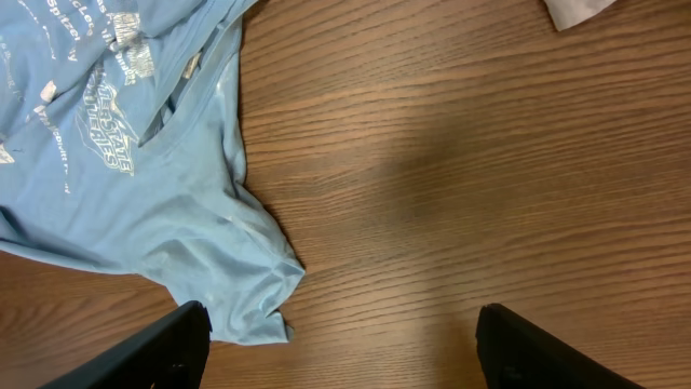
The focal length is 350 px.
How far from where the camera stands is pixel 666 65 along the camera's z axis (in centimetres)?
27.2

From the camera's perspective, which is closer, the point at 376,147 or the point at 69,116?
the point at 376,147

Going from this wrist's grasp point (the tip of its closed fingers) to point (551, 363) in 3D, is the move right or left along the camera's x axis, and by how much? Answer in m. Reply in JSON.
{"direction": "right", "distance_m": 0.038}

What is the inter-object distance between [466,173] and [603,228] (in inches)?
5.09

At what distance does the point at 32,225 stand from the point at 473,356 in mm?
521

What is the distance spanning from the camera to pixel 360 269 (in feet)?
1.173

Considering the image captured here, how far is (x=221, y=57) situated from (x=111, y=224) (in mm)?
228

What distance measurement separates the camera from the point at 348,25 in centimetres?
30.2

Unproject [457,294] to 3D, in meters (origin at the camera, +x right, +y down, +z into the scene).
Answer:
(0.114, 0.101, 0.347)

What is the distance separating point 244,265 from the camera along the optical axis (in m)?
0.375

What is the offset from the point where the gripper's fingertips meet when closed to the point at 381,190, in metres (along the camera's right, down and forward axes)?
(0.037, -0.037, 0.239)

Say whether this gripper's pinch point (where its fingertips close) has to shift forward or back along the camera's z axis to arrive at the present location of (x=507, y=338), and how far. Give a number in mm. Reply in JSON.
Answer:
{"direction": "back", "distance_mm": 17}

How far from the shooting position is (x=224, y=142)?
1.135 feet

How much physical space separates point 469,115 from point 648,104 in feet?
0.456

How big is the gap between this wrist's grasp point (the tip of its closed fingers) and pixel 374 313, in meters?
0.290

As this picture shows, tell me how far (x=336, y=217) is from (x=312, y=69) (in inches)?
5.55

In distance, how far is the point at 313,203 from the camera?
34.8 cm

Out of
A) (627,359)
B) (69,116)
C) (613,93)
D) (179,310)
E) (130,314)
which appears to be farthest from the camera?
(130,314)

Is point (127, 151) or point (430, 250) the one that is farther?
point (127, 151)

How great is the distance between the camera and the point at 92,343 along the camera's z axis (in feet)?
1.453

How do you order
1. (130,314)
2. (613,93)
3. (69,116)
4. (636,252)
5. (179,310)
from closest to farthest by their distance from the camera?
(179,310), (613,93), (636,252), (69,116), (130,314)

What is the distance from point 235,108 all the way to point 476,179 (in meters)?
0.235

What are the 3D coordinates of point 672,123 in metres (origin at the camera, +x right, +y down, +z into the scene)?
(0.267, -0.056, 0.281)

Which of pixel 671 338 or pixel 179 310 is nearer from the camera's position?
pixel 179 310

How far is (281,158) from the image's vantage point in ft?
1.122

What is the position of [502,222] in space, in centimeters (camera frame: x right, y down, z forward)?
(14.8, 2.7, 32.2)

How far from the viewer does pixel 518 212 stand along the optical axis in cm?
31.8
